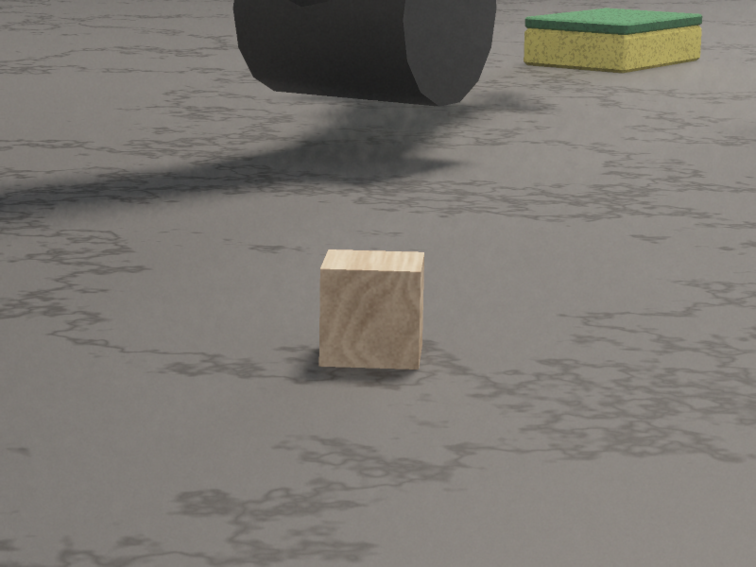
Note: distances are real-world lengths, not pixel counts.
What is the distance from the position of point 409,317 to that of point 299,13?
289 mm

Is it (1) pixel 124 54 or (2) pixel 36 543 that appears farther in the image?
(1) pixel 124 54

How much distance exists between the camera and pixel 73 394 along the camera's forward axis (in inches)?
15.93

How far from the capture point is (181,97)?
90.2 cm

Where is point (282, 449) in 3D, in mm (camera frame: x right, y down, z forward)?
(-18, 31, 370)

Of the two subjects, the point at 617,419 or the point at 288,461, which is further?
the point at 617,419

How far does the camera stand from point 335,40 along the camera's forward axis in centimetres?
69.1

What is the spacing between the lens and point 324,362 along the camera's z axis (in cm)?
43.0

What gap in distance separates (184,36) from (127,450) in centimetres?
86.2

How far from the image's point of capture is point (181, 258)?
54.3 centimetres

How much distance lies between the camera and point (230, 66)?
1039mm

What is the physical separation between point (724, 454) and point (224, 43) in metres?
0.825

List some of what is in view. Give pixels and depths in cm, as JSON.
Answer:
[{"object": "block", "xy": [371, 309], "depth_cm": 42.7}]

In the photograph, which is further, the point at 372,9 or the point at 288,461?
the point at 372,9

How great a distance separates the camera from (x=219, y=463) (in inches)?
14.19

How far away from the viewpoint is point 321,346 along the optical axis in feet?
1.409

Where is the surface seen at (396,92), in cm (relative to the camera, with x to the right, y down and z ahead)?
(0.6, -6.7, 69.6)

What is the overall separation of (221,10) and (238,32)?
0.709 m
